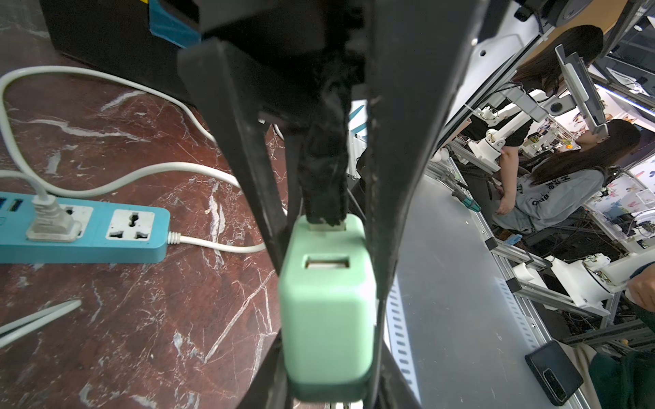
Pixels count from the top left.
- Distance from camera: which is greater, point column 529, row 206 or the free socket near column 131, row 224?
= point column 529, row 206
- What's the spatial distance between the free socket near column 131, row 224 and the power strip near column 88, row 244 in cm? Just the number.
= 3.7
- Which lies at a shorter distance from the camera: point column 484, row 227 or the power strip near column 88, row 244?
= power strip near column 88, row 244
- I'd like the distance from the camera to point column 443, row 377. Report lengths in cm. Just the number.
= 34.0
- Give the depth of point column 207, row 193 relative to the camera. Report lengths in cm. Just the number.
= 33.6
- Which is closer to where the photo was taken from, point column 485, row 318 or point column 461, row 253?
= point column 485, row 318
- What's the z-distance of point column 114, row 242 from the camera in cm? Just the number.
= 22.0
